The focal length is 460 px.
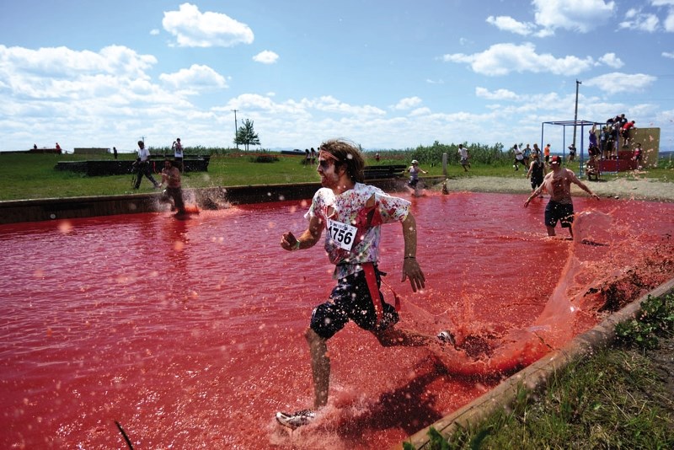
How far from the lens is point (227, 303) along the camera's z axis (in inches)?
233

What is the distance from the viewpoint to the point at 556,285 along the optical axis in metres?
6.48

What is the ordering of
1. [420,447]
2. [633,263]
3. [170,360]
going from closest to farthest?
1. [420,447]
2. [170,360]
3. [633,263]

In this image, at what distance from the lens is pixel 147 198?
47.1 ft

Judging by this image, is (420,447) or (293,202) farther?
(293,202)

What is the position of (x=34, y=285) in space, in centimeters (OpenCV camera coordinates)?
(-451, 90, 684)

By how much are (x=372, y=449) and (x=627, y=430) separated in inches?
59.7

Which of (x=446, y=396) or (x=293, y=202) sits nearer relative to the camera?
(x=446, y=396)

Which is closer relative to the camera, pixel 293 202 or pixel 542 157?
pixel 293 202

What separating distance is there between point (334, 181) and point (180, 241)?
24.6 ft

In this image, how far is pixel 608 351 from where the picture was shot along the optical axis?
3.60 meters

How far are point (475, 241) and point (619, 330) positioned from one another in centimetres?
586

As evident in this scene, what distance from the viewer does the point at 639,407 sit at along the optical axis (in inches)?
115

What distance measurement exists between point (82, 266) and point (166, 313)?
3.21m

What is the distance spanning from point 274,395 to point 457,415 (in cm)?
165

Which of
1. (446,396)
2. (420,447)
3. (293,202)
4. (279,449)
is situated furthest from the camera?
(293,202)

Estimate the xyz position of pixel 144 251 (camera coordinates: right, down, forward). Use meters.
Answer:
(-3.78, 0.52, 9.03)

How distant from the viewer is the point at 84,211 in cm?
1334

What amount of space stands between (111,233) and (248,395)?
8.69 m

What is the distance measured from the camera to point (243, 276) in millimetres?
7152

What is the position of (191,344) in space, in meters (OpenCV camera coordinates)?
(-1.48, 1.22, 4.70)

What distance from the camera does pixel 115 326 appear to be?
17.1 feet

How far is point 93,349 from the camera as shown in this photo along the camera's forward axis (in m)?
4.64
